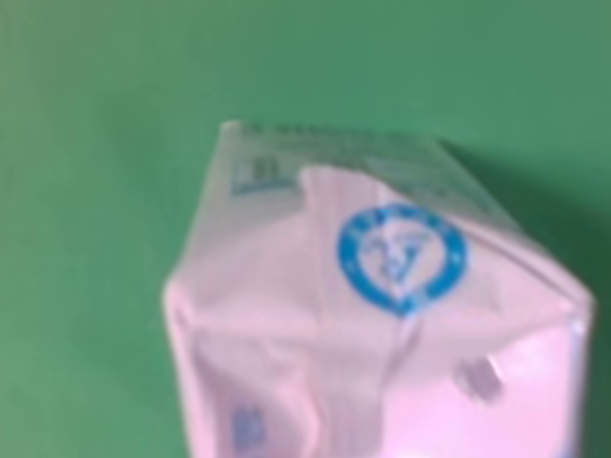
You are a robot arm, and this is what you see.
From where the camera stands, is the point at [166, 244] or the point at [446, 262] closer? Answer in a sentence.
The nearer one is the point at [446, 262].

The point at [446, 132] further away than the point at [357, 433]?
yes

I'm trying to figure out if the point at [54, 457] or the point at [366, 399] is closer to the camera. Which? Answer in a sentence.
Pretty sure it's the point at [366, 399].

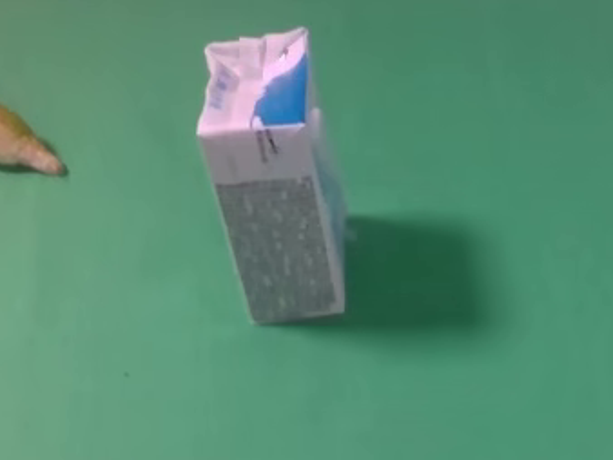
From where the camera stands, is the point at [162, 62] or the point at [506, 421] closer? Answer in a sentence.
The nearer one is the point at [506, 421].

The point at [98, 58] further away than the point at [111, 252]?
yes

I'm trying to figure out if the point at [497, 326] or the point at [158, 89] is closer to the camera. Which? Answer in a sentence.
Pretty sure it's the point at [497, 326].

